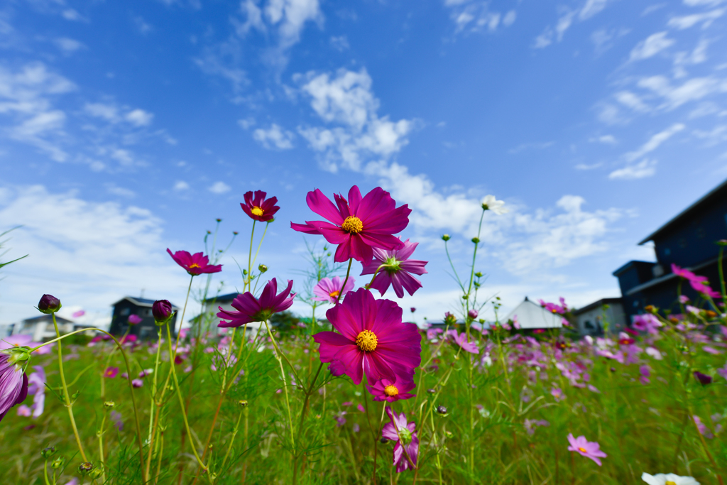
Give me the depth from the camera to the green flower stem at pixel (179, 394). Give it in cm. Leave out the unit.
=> 30.3
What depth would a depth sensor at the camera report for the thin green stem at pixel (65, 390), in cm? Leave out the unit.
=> 28.3
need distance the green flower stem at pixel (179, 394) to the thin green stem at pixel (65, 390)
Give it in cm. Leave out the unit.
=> 7.7
